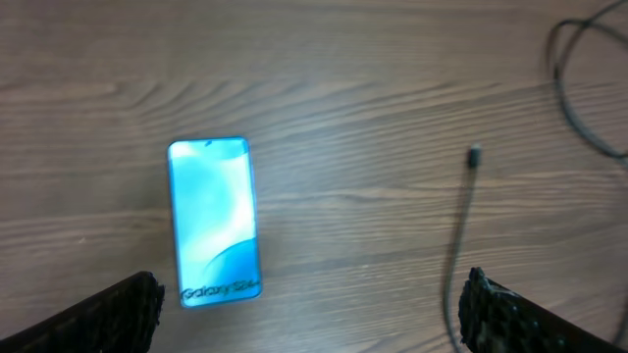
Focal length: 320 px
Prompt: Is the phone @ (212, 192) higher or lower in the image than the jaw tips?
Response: higher

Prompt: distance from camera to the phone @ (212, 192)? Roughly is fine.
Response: 304 mm

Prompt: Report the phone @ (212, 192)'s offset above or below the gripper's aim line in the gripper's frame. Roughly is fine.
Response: 75 mm down

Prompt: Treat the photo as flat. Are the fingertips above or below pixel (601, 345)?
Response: above

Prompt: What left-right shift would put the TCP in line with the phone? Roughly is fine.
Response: 97 mm left

